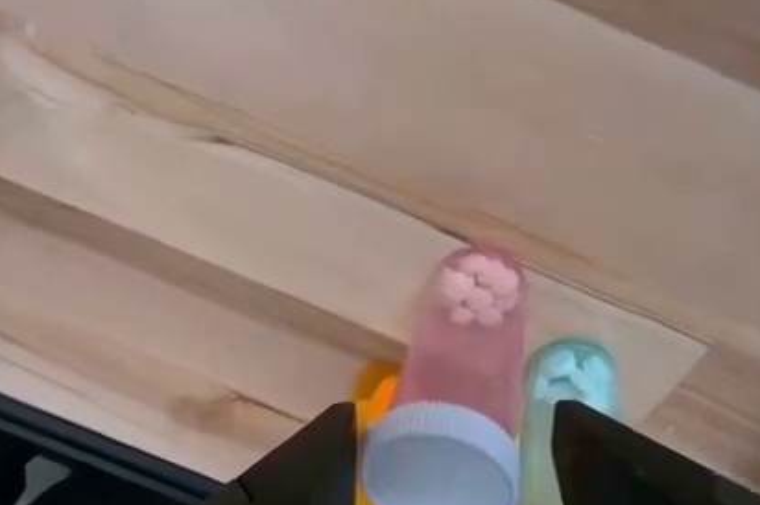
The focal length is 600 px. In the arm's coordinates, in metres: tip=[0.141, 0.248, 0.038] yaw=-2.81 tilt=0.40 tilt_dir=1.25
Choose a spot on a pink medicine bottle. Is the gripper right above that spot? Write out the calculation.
Pink medicine bottle: at (456, 386)
Spot straight below the gripper: (466, 423)
Error right in the picture ≈ -0.004 m
Error up in the picture ≈ 0.001 m
Picture right, in the arm's axes = (cos(yaw), sin(yaw)) = (cos(-2.81), sin(-2.81)) = (-0.946, -0.326)
Picture up, in the arm's axes = (-sin(yaw), cos(yaw)) = (0.326, -0.946)
Move = error right × picture right + error up × picture up = -0.004 × (-0.946, -0.326) + 0.001 × (0.326, -0.946) = (0.004, 0.000) m
New position = tip + move = (0.141, 0.248) + (0.004, 0.000) = (0.145, 0.248) m
Length of the move = √(0.004² + 0.000²) = 0.004 m
Lined up (within 0.02 m)? 0.004 < 0.02, so yes
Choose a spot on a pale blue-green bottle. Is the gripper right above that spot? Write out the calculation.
Pale blue-green bottle: at (567, 386)
Spot straight below the gripper: (466, 423)
Error right in the picture ≈ 0.020 m
Error up in the picture ≈ -0.023 m, after correcting for the viewing angle (in raw pixels, the point is above the landing spot)
Picture right, in the arm's axes = (cos(yaw), sin(yaw)) = (cos(-2.81), sin(-2.81)) = (-0.946, -0.326)
Picture up, in the arm's axes = (-sin(yaw), cos(yaw)) = (0.326, -0.946)
Move = error right × picture right + error up × picture up = 0.020 × (-0.946, -0.326) + (-0.023) × (0.326, -0.946) = (-0.026, 0.015) m
New position = tip + move = (0.141, 0.248) + (-0.026, 0.015) = (0.115, 0.263) m
Length of the move = √((-0.026)² + 0.015²) = 0.030 m
Lined up (within 0.02 m)? 0.030 ≥ 0.02, so no
